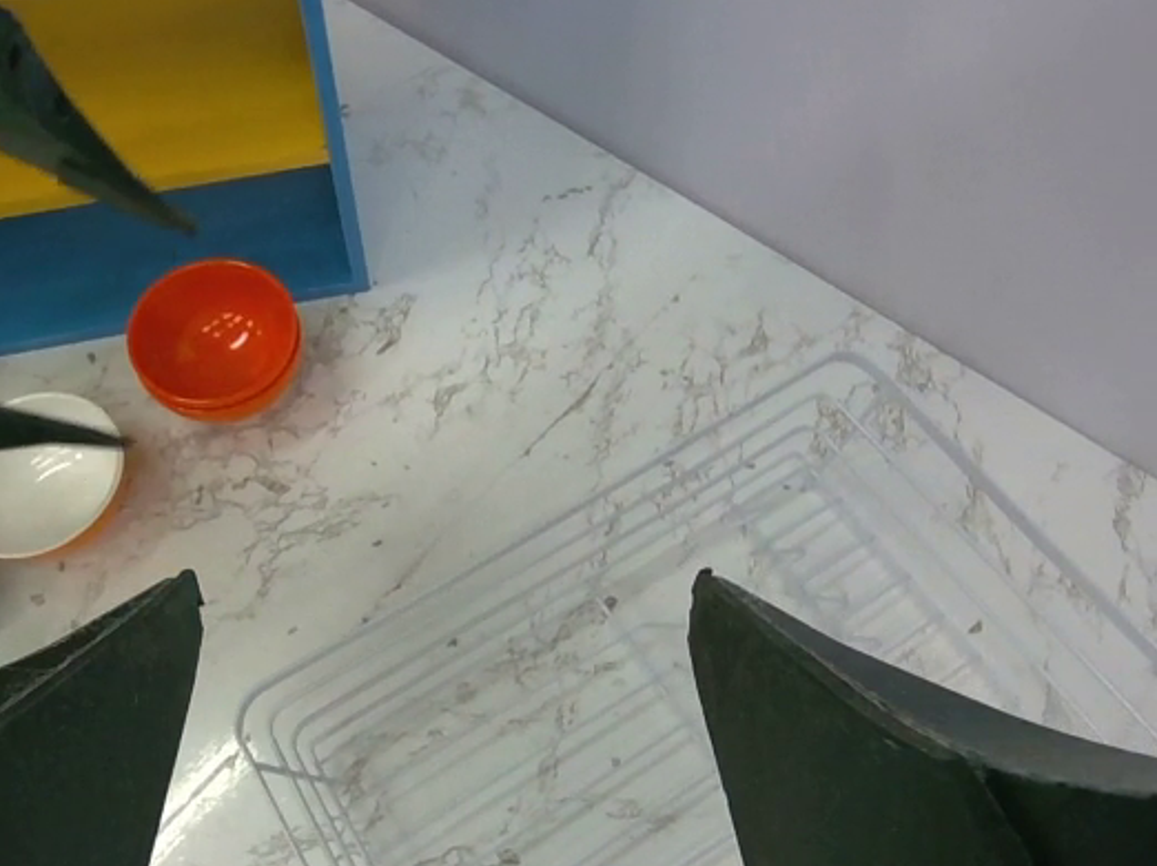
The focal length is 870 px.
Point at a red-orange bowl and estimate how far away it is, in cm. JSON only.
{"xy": [213, 333], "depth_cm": 60.6}
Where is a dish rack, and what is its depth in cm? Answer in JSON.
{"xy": [488, 771], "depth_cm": 50.5}
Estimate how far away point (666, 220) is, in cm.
69.5
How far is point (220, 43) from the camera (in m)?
0.591
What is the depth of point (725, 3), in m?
0.568
